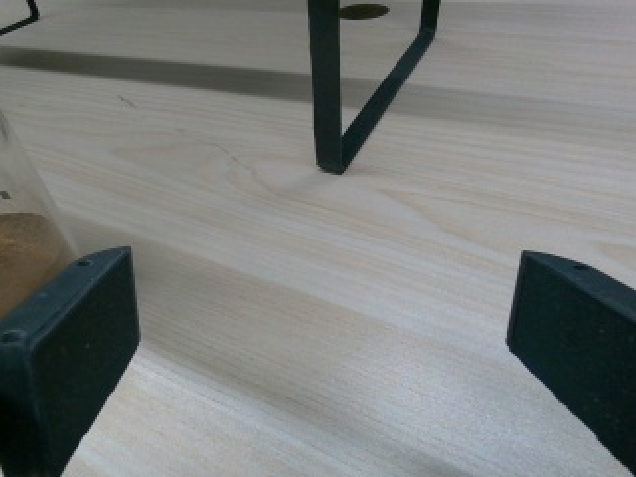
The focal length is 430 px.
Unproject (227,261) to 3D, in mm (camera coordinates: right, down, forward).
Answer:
(-34, 9, 161)

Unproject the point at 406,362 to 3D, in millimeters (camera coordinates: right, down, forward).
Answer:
(25, 36, 128)

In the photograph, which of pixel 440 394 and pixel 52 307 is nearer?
pixel 52 307

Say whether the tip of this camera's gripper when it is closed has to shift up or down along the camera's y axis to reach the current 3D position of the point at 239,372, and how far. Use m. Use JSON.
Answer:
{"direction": "down", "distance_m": 0.033}

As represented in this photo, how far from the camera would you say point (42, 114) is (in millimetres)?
267

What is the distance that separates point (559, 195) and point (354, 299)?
0.10 meters

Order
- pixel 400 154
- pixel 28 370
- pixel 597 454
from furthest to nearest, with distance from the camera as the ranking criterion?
pixel 400 154
pixel 597 454
pixel 28 370

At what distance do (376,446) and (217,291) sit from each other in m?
0.07

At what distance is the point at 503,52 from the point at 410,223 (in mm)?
187

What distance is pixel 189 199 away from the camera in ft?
0.62

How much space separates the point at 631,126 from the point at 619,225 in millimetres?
80

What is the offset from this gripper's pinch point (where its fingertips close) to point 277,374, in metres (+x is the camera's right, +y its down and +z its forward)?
(-0.011, 0.033, 0.013)

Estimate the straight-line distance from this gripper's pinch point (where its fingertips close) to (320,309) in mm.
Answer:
35

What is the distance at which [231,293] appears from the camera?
14.9 cm

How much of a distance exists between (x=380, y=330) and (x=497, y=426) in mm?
40

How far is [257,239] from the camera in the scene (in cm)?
16.9

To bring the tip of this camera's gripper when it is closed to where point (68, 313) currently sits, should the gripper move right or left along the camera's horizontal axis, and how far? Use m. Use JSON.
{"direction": "left", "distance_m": 0.036}

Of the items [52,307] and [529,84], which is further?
[529,84]

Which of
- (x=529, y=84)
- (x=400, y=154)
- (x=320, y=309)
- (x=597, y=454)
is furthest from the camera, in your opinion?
(x=529, y=84)

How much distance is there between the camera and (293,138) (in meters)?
0.23

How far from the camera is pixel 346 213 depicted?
0.18 metres

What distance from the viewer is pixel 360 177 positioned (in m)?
0.20

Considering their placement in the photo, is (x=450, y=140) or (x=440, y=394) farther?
(x=450, y=140)

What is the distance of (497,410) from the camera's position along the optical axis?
0.383 ft

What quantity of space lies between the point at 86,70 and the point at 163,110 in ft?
0.39

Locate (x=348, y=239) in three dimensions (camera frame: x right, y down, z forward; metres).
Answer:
(0.011, 0.000, 0.167)

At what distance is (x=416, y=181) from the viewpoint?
19.2 centimetres
